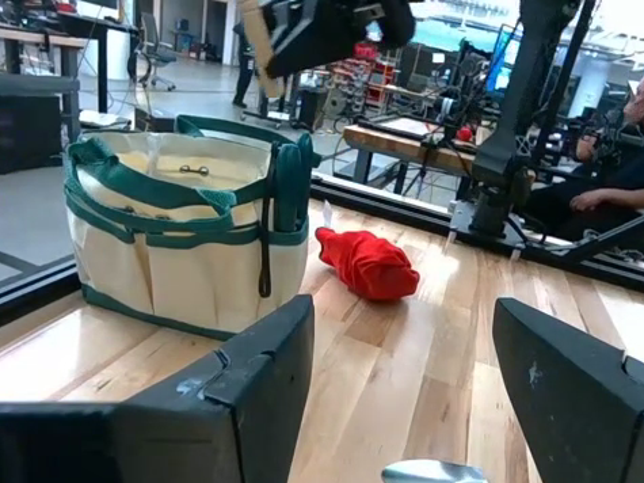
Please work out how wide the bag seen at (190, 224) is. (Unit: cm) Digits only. 18.5
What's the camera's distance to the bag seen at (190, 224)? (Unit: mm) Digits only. 314
